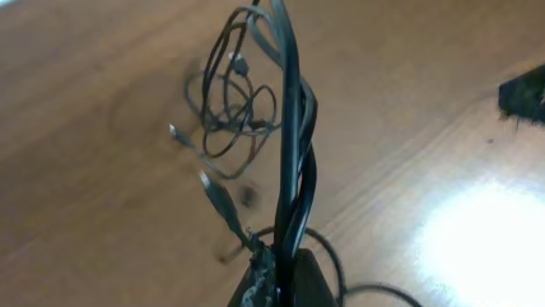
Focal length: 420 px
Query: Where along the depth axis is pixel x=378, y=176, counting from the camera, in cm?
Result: 49 centimetres
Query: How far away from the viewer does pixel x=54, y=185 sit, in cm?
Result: 42 centimetres
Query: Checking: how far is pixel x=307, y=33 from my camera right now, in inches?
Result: 20 inches
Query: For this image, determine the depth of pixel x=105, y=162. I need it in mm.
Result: 435 millimetres
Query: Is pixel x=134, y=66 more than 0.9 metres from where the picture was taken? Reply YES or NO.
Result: NO
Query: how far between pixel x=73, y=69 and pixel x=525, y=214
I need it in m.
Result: 0.57 metres
